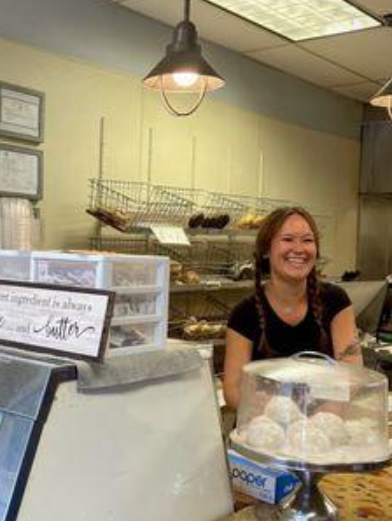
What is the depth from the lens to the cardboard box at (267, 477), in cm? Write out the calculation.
Opposite edges: (226, 457), (297, 484)
True size across the view: about 15.7 cm
Size in the image = sqrt((297 - 226)^2 + (484 - 457)^2) = 76 px
Focal length: about 650 px
Distance from the camera = focal length * true size / size in the image = 650 * 15.7 / 76 = 134.3 cm
